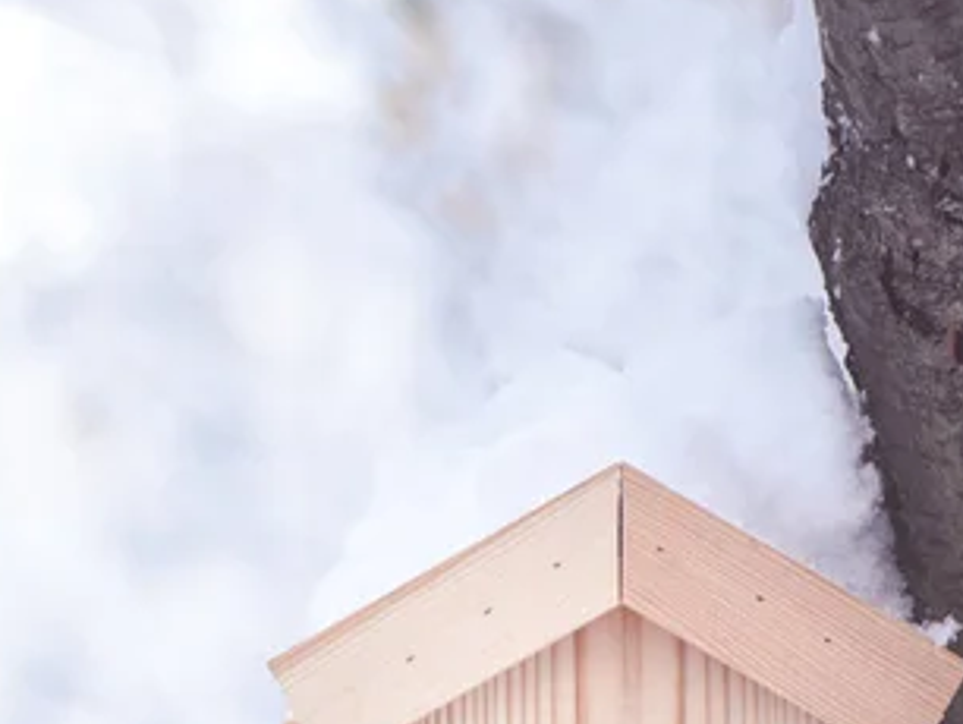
The real-world length of the birdhouse roof comes to approximately 21.2cm.
